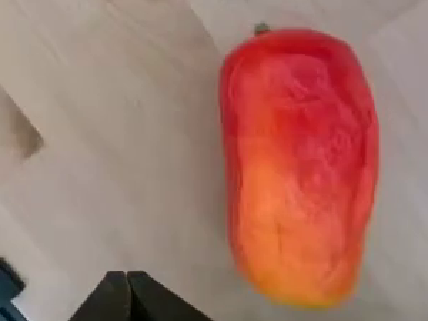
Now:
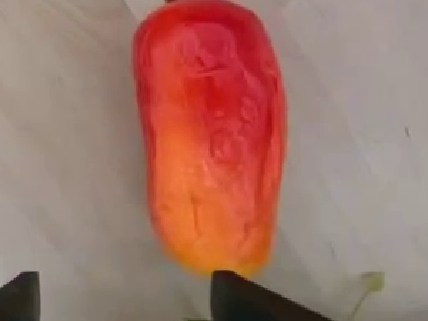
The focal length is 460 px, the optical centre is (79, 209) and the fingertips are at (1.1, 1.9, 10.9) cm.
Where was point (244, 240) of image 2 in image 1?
[331, 271]
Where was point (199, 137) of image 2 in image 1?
[287, 167]
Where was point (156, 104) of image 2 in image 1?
[243, 134]
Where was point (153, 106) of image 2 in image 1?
[240, 135]
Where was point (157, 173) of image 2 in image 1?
[242, 202]
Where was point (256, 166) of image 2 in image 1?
[346, 197]
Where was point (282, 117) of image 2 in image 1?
[375, 148]
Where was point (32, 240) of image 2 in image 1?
[103, 262]
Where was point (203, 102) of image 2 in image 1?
[293, 132]
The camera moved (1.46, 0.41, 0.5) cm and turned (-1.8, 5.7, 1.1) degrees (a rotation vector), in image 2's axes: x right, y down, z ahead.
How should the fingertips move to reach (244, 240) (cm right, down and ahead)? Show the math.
Match in image 1: (331, 271)
Lens distortion: small
With the camera's turn undone = (331, 271) rotated by (1.8, -5.7, -1.1) degrees = (275, 250)
Parallax in x = 275 − 244 = 31 px
Pixels from centre = 275 − 79 = 196 px
Depth = (focal length × move right − pixels from centre × move ahead) ÷ parallax = (460 × 1.46 − 196 × 0.5) ÷ 31 = (671.6 − 98) ÷ 31 = 573.6 ÷ 31 = 18.5 cm
Right of the camera = (x − centre x) × depth ÷ focal length = (244 − 79) × 18.5 ÷ 460 = 6.6 cm
Down from the camera = (y − centre y) × depth ÷ focal length = (240 − 209) × 18.5 ÷ 460 = 1.2 cm
Offset = (right, down, depth) − fingertips = (6.6, 1.2, 18.5) − (1.1, 1.9, 10.9) = (5.5, -0.7, 7.6) cm
Would the fingertips close on that exact spot? no
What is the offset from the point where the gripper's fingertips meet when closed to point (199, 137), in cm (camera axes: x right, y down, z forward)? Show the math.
Match in image 1: (287, 167)
Lens distortion: small
With the camera's turn undone = (287, 167) rotated by (1.8, -5.7, -1.1) degrees = (234, 151)
Parallax in x = 234 − 199 = 35 px
Pixels from centre = 234 − 79 = 155 px
Depth = (focal length × move right − pixels from centre × move ahead) ÷ parallax = (460 × 1.46 − 155 × 0.5) ÷ 35 = (671.6 − 77.5) ÷ 35 = 594.1 ÷ 35 = 17.0 cm
Right of the camera = (x − centre x) × depth ÷ focal length = (199 − 79) × 17.0 ÷ 460 = 4.4 cm
Down from the camera = (y − centre y) × depth ÷ focal length = (137 − 209) × 17.0 ÷ 460 = -2.7 cm
Offset = (right, down, depth) − fingertips = (4.4, -2.7, 17.0) − (1.1, 1.9, 10.9) = (3.3, -4.6, 6.1) cm
Would the fingertips close on that exact spot? no
